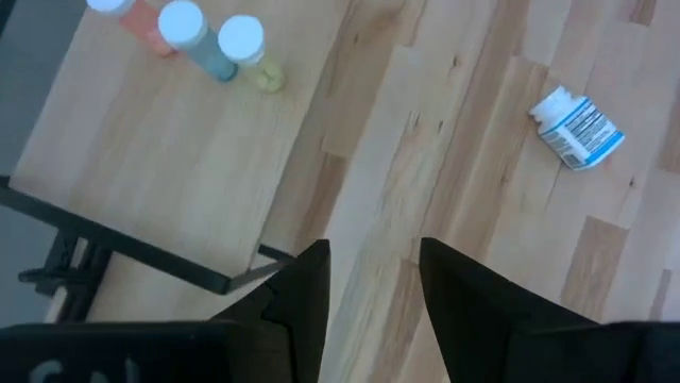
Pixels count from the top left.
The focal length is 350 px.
Which of the small yellowish bottle at [241, 31] or the white-capped bottle at [577, 129] survives longer if the picture is cropped upward from its bottom? The small yellowish bottle
In a Cartesian frame with y pointing up over the image, would subtracting the y of the small yellowish bottle at [241, 31] from the y of the white-capped bottle at [577, 129] give a negative or positive number? Negative
Which vertical edge of the picture, left or right, is nearest to the white-capped bottle at [577, 129]? Right
Imagine walking toward the camera from a point far beyond both objects along its line of sight. Which would you reach first, the small yellowish bottle at [241, 31] or the white-capped bottle at [577, 129]? The white-capped bottle
In a nearest-first ordering of the white-capped bottle at [577, 129] and the small yellowish bottle at [241, 31] by distance from the camera, would placing the small yellowish bottle at [241, 31] second be wrong or correct? Wrong
If the white-capped bottle at [577, 129] is handed over to where the small yellowish bottle at [241, 31] sits, which way does it travel in the image, left or right? Left
